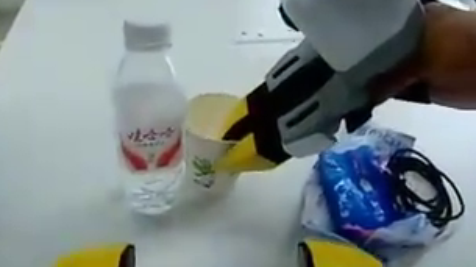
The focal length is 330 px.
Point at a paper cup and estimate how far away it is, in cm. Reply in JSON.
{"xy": [209, 111], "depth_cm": 30.4}
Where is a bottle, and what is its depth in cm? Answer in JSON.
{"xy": [150, 103], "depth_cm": 21.8}
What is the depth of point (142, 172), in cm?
24.8
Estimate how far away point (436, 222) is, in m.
0.275
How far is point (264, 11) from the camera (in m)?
0.789
